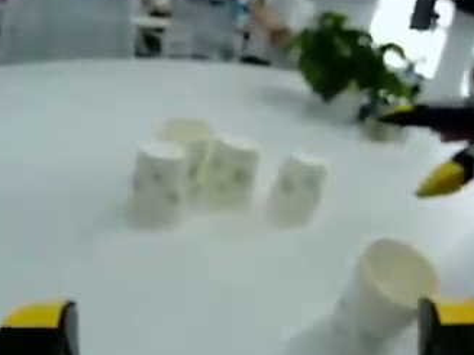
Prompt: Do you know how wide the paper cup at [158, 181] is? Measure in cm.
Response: Looks like 5.7 centimetres.

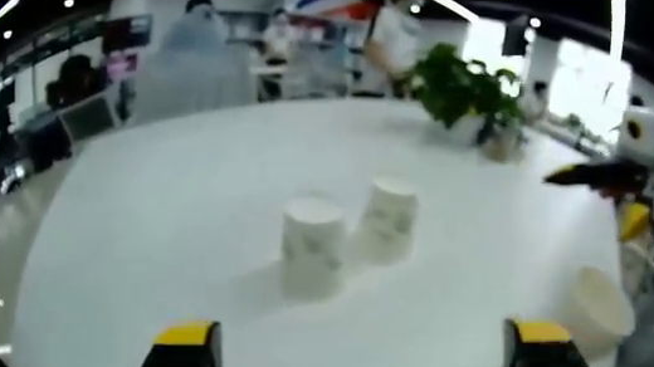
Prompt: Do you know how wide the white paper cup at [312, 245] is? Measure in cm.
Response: Looks like 5.6 centimetres.

